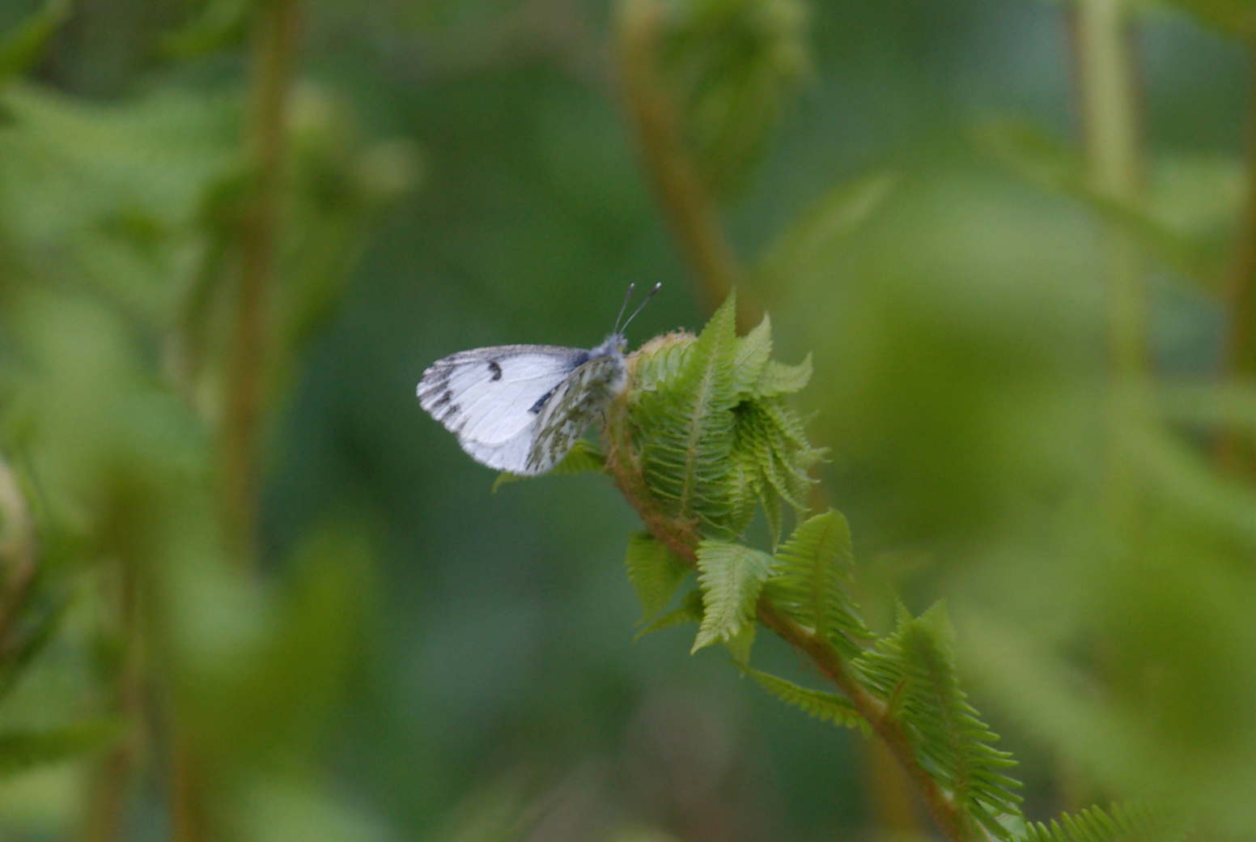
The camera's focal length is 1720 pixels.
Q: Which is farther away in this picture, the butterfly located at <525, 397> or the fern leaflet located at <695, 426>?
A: It would be the butterfly.
